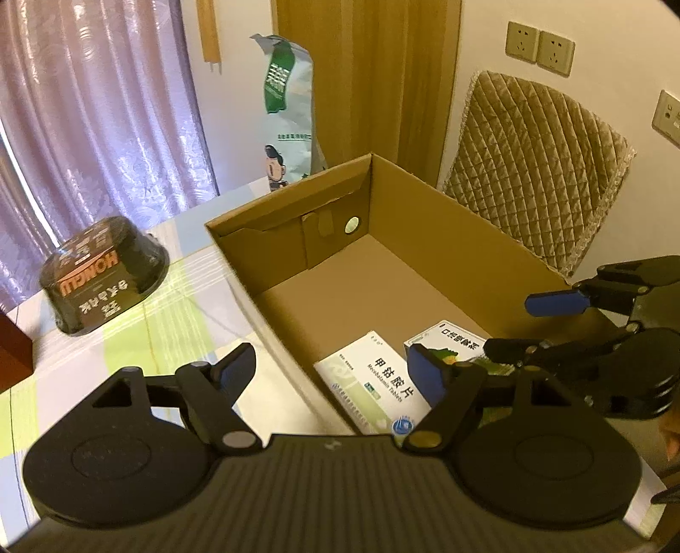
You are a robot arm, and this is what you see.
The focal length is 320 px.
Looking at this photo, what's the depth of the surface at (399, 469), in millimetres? 51 millimetres.
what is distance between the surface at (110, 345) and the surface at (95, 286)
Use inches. Straight line: 3.1 inches.
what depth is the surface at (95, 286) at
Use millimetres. Estimated at 324 millimetres.
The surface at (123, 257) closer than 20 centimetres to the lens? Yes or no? no
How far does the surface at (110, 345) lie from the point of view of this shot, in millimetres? Estimated at 326 millimetres.
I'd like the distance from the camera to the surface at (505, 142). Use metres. Roughly 0.605 metres.
